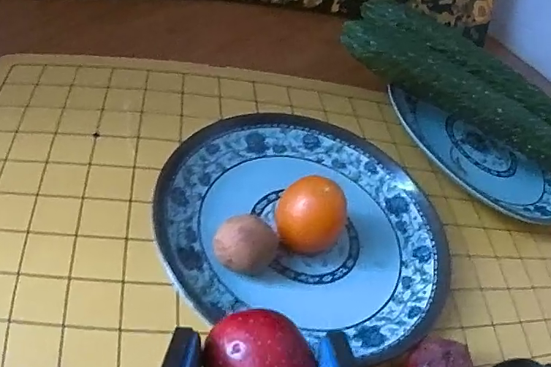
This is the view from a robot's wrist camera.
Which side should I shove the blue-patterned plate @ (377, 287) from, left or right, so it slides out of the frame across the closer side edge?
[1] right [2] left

2

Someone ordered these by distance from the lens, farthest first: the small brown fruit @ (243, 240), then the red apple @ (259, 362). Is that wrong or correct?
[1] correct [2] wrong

1

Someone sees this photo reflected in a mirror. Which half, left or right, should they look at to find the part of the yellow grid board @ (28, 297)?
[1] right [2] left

1

